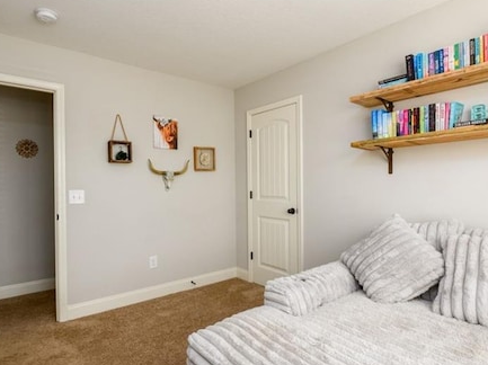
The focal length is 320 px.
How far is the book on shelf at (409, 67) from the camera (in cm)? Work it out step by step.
Edge pixels: (409, 54), (410, 80)
Actual size ≈ 17.9 cm
Size in pixels = √((410 - 409)² + (80 - 54)²) = 26 px
Distance from the camera = focal length × actual size / size in pixels = 320 × 17.9 / 26 = 220.3 cm
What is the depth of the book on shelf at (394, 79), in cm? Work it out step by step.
Edge pixels: (377, 82), (407, 77)
Actual size ≈ 21.4 cm
Size in pixels = √((407 - 377)² + (82 - 77)²) = 30 px
Distance from the camera = focal length × actual size / size in pixels = 320 × 21.4 / 30 = 228.3 cm
